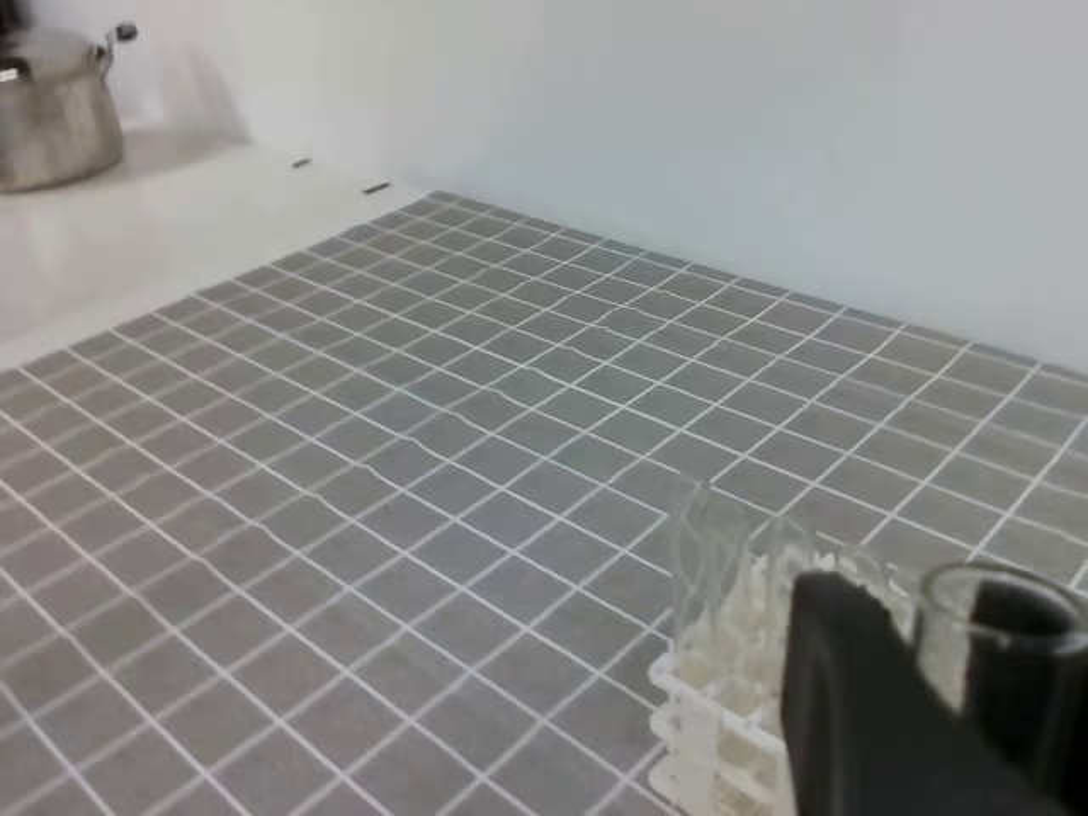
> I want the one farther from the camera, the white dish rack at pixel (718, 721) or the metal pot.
The metal pot
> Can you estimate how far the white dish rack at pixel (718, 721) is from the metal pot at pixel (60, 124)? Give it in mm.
1090 millimeters
